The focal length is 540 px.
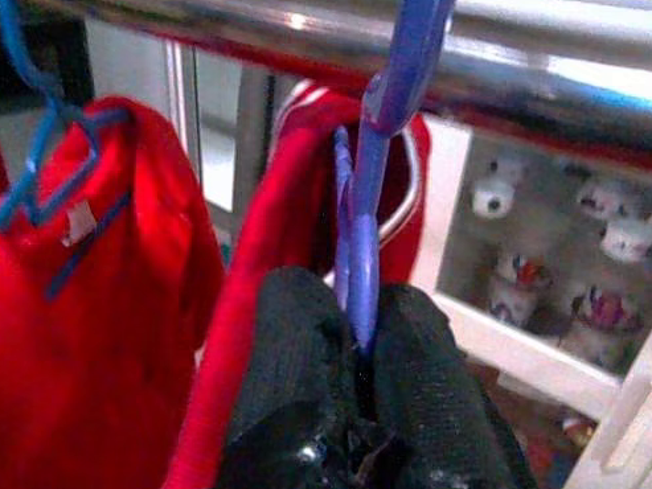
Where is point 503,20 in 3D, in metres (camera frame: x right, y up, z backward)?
(0.034, 0.043, -0.102)

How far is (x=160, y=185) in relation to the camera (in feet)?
0.943

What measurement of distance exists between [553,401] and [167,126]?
634 millimetres

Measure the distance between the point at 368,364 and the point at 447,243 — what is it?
0.601m

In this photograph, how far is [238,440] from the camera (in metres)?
0.062

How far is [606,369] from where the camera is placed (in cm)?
61.7

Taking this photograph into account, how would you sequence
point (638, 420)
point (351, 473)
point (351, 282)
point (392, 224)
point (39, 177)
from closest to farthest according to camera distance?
point (351, 473) < point (351, 282) < point (392, 224) < point (39, 177) < point (638, 420)

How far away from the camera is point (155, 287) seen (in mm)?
294

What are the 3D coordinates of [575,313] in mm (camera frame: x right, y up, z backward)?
(335, -93, -721)

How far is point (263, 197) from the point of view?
0.129 meters

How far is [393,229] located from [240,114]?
1053mm

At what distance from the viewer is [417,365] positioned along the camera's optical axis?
0.229ft

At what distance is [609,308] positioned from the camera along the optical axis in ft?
2.192

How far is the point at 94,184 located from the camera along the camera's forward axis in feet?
0.852

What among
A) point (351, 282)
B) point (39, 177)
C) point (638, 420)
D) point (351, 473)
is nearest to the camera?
point (351, 473)

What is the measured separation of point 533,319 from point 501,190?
0.244 metres

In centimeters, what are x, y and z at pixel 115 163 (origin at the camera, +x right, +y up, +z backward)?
(-10.9, 4.2, -27.1)

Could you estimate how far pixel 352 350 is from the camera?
2.98 inches

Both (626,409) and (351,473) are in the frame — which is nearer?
(351,473)

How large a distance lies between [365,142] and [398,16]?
0.078 feet
